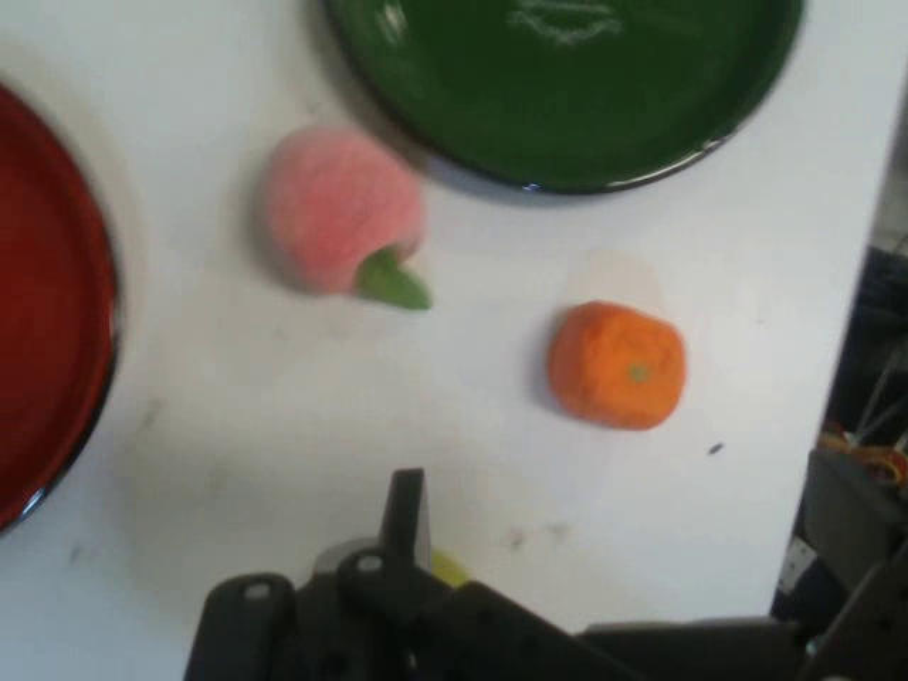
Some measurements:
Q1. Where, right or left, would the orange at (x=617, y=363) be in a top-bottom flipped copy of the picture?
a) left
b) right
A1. b

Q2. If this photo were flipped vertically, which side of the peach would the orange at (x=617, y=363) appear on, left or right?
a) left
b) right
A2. b

